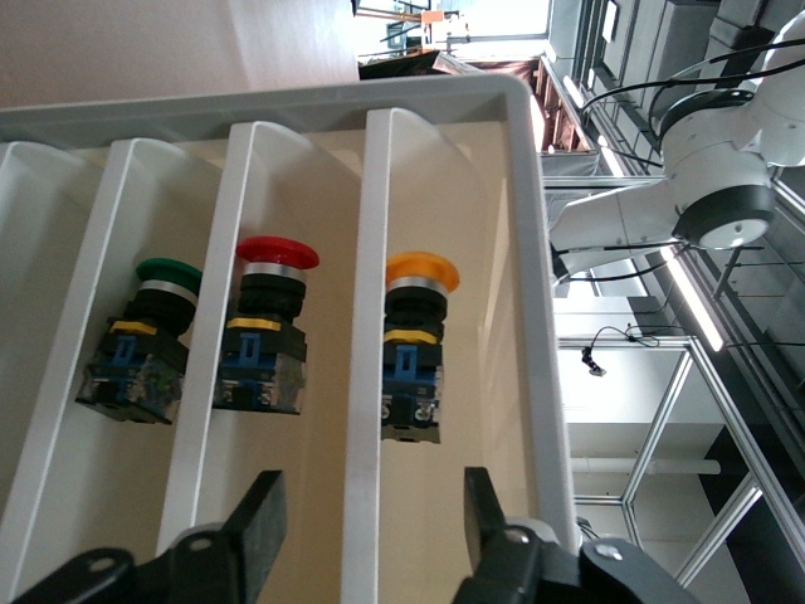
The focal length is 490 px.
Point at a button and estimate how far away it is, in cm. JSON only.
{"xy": [415, 346], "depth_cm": 19.9}
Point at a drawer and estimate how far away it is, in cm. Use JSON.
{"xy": [440, 190], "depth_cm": 26.3}
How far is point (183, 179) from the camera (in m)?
0.266
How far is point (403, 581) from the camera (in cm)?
24.3
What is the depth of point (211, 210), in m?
0.285
